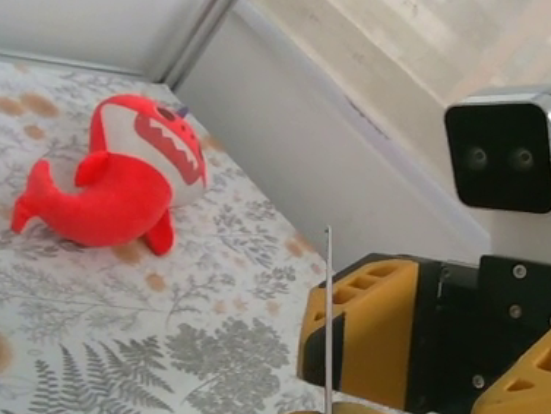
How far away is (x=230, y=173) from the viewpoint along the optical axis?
0.791 meters

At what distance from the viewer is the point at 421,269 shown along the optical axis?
0.215 meters

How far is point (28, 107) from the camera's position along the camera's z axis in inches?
24.21

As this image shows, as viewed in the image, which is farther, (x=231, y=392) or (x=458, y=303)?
(x=231, y=392)

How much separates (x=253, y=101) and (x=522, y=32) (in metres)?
0.402

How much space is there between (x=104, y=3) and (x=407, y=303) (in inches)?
27.20

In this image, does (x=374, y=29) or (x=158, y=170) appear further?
(x=374, y=29)

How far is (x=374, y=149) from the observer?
82.2 centimetres

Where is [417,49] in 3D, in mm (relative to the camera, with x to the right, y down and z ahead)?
(194, -215, 779)

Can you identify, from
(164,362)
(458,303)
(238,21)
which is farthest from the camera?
(238,21)

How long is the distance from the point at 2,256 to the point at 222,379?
0.199m

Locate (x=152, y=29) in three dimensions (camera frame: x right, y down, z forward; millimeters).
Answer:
(-180, -260, 866)

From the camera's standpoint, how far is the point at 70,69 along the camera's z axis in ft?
2.435

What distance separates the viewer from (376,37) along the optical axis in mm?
807

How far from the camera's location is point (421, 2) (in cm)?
76.8

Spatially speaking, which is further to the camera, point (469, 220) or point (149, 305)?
point (469, 220)

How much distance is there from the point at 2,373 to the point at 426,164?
0.586 metres

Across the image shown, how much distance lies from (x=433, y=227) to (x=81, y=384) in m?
0.530

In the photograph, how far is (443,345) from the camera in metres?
0.227

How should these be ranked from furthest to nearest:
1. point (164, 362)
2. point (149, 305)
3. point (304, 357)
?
point (149, 305)
point (164, 362)
point (304, 357)

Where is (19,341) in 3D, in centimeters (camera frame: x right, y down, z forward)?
(-17.4, 9.2, 40.0)

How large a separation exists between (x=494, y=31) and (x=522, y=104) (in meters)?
0.606

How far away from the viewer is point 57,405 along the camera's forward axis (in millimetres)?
380
